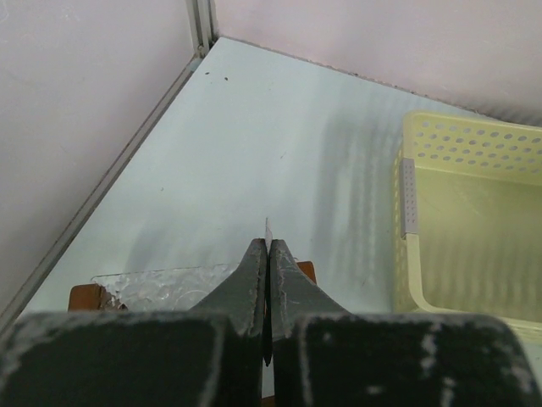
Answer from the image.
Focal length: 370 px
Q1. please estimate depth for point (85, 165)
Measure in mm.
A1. It's 431 millimeters away.

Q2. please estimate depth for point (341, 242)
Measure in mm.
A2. It's 392 millimeters away.

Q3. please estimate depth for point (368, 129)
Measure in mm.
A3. It's 472 millimeters away.

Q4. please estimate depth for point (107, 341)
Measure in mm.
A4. It's 33 millimeters away.

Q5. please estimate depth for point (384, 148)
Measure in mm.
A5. It's 458 millimeters away.

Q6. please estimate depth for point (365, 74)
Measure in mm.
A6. It's 542 millimeters away.

